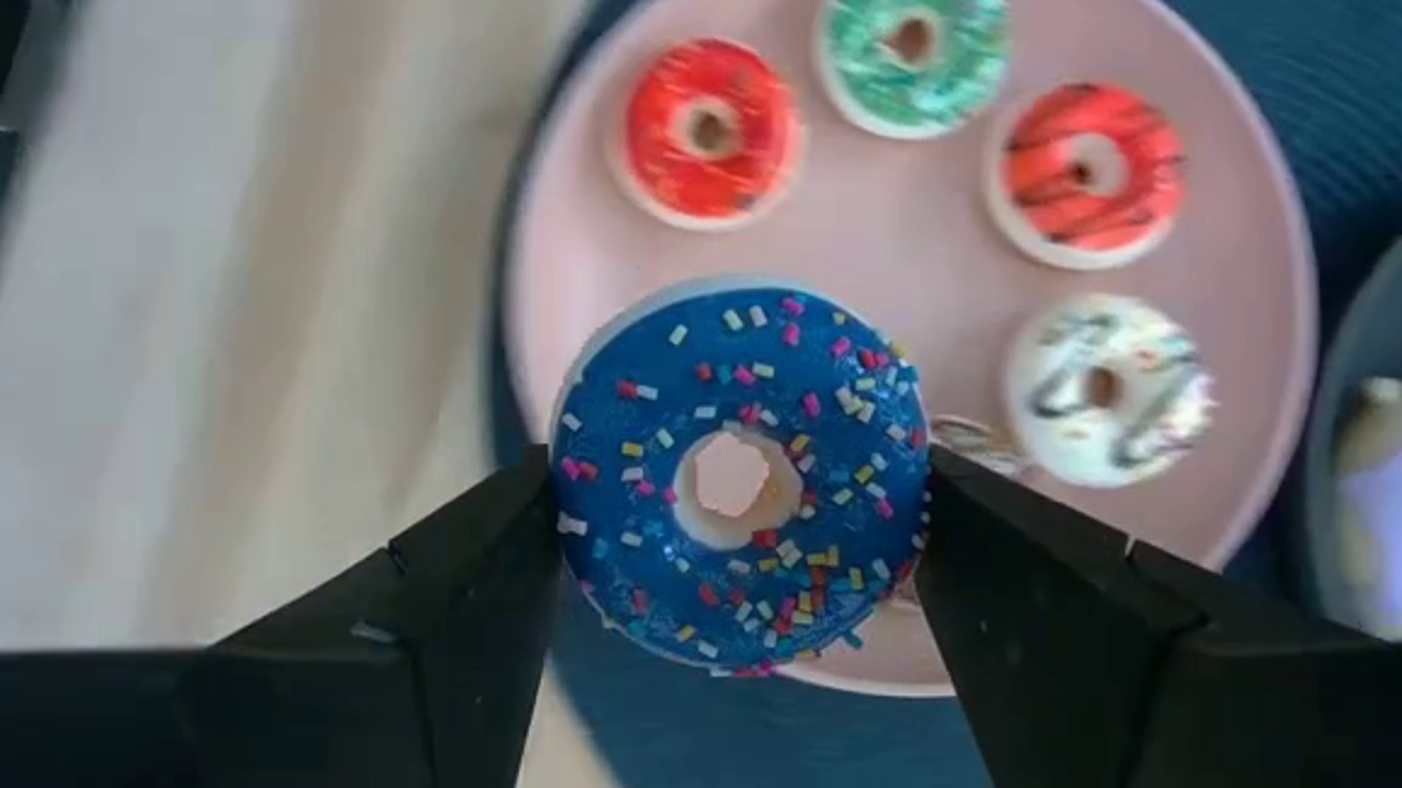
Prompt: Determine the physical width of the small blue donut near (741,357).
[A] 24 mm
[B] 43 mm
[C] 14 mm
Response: [B]

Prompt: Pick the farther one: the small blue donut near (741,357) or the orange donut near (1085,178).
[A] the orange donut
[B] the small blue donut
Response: [A]

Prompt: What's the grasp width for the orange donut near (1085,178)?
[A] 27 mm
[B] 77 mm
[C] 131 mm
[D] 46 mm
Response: [D]

